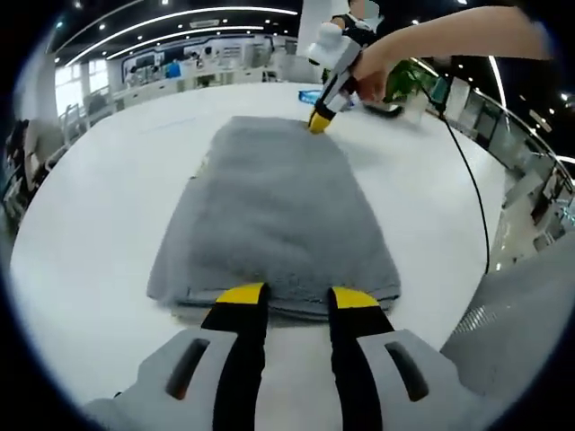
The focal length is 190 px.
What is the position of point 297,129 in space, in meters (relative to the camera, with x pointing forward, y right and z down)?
(0.305, 0.005, -0.136)

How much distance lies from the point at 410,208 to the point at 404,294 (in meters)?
0.123

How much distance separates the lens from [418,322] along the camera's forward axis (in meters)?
0.110

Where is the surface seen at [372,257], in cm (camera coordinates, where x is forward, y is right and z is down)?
(14.6, 6.4, 3.9)

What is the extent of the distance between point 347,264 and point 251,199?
0.104 meters

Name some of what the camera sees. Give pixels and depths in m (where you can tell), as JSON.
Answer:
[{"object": "white table", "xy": [90, 206]}, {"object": "black cable", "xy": [472, 180]}, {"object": "grey folded towel", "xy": [269, 206], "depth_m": 0.174}]

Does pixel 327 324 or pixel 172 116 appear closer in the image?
pixel 327 324

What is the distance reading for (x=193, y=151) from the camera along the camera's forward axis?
0.269 meters

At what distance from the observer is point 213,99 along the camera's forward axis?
0.572m

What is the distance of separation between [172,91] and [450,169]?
9.062 feet

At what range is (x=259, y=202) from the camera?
0.177 metres

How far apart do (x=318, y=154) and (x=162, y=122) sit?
1.491ft

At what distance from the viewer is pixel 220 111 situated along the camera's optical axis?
0.437 metres

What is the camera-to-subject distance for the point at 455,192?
26.6cm

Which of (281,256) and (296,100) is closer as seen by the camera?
(281,256)

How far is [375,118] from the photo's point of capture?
530 millimetres

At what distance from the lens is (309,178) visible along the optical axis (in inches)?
8.34

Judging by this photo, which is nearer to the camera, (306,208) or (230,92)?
(306,208)
